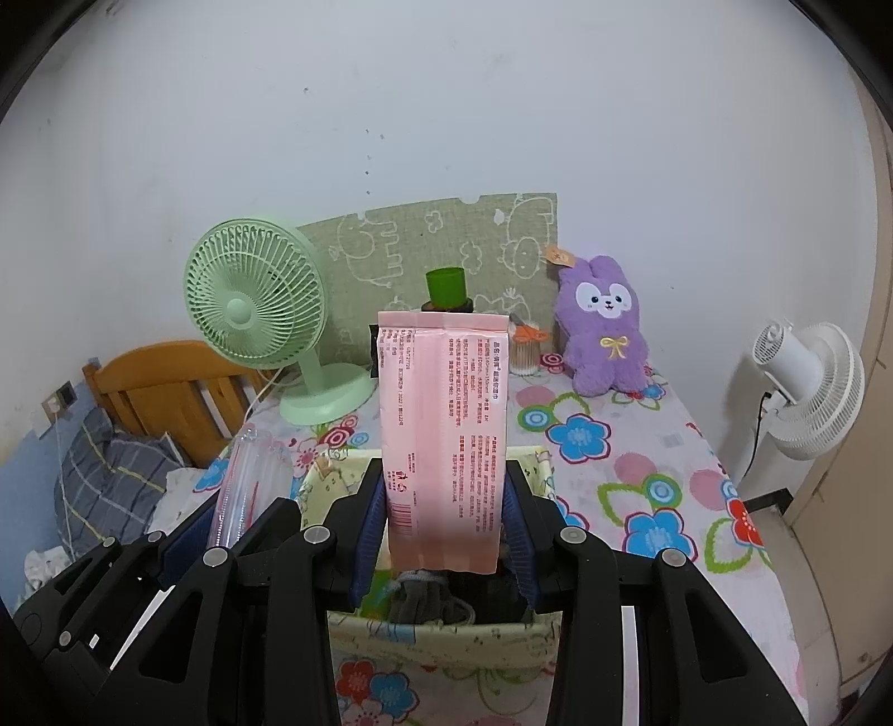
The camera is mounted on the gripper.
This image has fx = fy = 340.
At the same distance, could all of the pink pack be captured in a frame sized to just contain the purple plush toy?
Yes
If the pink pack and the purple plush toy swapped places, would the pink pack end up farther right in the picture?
Yes
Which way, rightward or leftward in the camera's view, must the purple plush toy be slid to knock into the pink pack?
Leftward
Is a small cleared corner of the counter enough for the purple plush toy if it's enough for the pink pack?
No
